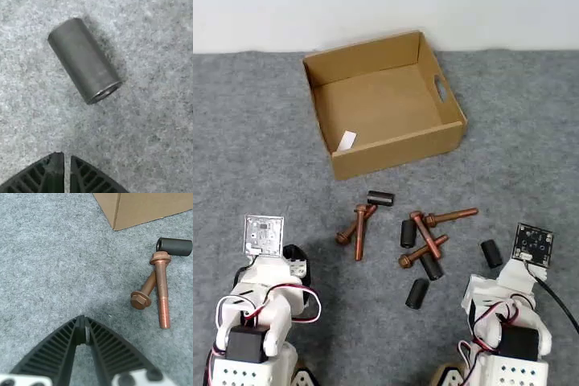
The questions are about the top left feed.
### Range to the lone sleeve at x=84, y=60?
12.9 cm.

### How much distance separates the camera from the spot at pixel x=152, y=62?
14.3 cm.

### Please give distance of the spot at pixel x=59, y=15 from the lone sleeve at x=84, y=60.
3.4 cm.

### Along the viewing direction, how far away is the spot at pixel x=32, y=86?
14.5 cm.

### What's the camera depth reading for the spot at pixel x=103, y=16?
14.7 cm.

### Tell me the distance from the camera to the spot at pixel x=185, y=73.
14.1 cm.

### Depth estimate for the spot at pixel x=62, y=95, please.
14.3 cm.

